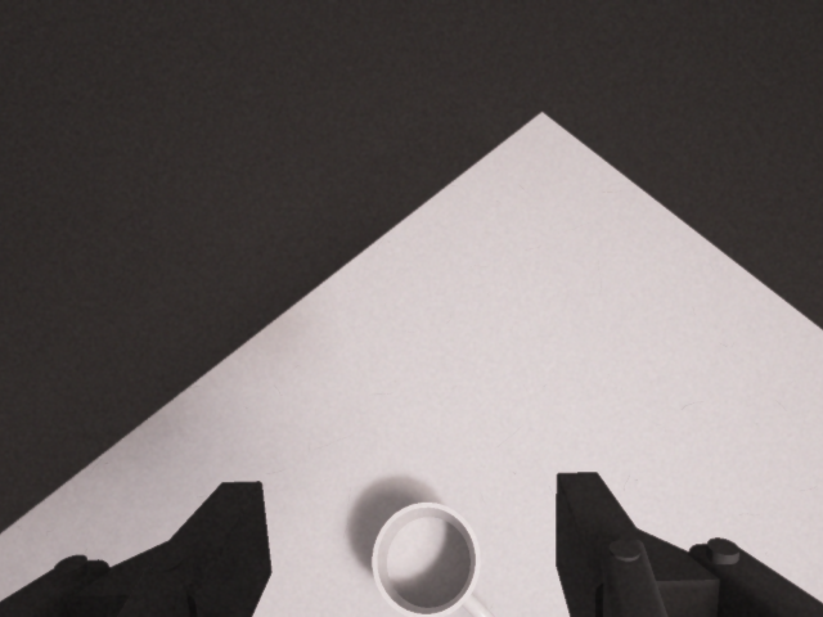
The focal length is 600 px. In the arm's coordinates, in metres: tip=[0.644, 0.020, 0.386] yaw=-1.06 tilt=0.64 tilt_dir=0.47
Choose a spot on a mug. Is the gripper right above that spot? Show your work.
Mug: pixel (428, 562)
Where the gripper would land if lowered straight down: (433, 559)
Gap right in the image: about -0.003 m
Gap up in the image: about -0.002 m
Image right, in the arm's axes = (cos(yaw), sin(yaw)) = (cos(-1.06), sin(-1.06)) = (0.489, -0.872)
Image up, in the arm's axes = (-sin(yaw), cos(yaw)) = (0.872, 0.489)
Move = gap right * image right + gap up * image up = -0.003 * (0.489, -0.872) + (-0.002) * (0.872, 0.489) = (-0.003, 0.002) m
Target = tip + move = (0.644, 0.020) + (-0.003, 0.002) = (0.641, 0.022) m
Distance to move = sqrt((-0.003)^2 + 0.002^2) = 0.004 m
Lined up (within 0.02 m)? 0.004 < 0.02, so yes
